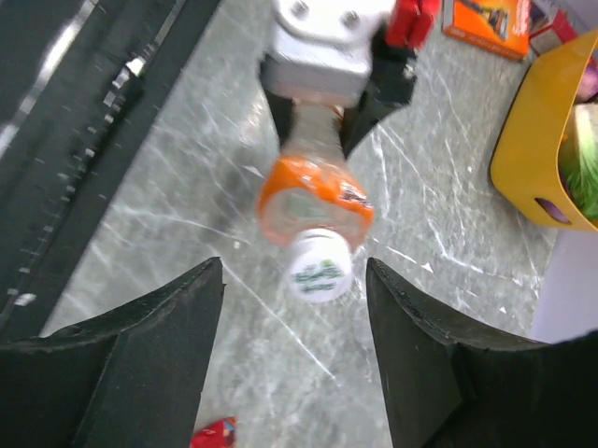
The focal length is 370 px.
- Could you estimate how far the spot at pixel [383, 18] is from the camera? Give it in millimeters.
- 144 millimeters
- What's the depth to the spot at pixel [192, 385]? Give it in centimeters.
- 11.4 centimeters
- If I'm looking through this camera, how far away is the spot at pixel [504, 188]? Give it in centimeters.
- 58.7 centimeters
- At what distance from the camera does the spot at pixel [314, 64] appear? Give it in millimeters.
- 142 millimeters
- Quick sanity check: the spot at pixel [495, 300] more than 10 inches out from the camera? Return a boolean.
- true
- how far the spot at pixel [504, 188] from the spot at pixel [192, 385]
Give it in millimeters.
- 600 millimeters
